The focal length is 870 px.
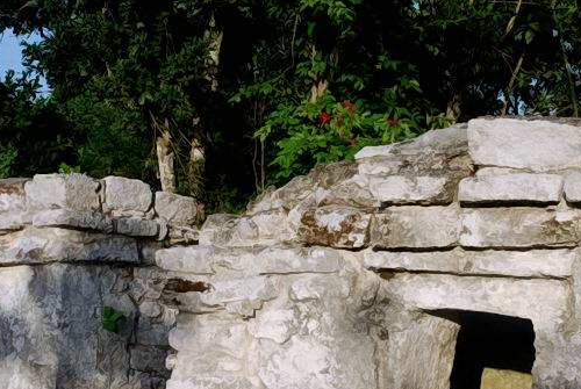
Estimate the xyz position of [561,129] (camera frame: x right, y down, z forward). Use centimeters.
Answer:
(99, -23, 319)

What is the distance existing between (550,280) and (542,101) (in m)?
7.44

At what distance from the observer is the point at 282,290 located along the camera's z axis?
3.78m

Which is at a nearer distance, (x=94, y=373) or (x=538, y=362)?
(x=538, y=362)

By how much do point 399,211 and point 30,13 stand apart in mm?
8306

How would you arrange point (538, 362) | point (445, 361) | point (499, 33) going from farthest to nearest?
point (499, 33)
point (445, 361)
point (538, 362)

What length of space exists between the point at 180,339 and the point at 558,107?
23.2 feet

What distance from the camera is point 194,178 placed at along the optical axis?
1005 cm

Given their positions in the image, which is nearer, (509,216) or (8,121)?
(509,216)

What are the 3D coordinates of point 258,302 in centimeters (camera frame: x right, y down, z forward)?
(-14, 48, 384)

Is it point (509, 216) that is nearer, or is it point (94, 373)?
point (509, 216)

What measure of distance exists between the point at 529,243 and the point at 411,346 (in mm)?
723

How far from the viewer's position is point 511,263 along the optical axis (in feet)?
10.5

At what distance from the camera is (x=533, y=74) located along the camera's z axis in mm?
10089

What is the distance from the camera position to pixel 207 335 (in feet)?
13.2

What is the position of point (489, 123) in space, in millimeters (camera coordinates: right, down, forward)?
(746, -263, 3282)

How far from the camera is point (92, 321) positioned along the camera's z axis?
5.31 m

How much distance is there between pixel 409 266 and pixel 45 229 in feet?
8.69

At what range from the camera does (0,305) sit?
5.55m

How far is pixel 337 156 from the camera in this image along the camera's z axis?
23.8ft

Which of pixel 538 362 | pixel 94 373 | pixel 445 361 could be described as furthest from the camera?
pixel 94 373

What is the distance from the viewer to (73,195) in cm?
530

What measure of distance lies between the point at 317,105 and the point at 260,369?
4243mm
